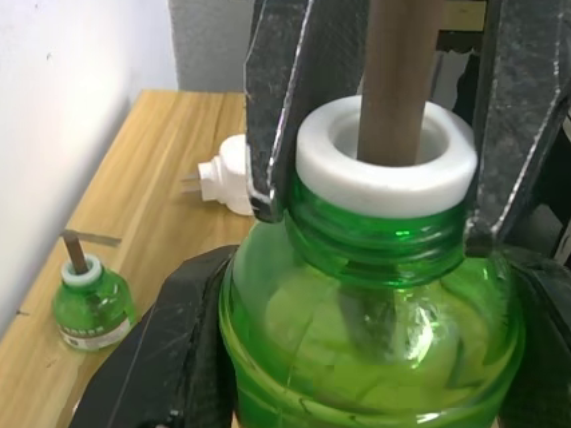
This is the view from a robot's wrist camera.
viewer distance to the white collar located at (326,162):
6.0 centimeters.
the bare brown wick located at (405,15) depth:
5.5 centimeters.
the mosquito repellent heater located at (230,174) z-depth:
42.2 centimeters.
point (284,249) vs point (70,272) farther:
Point (70,272).
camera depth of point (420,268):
6.3 centimeters.
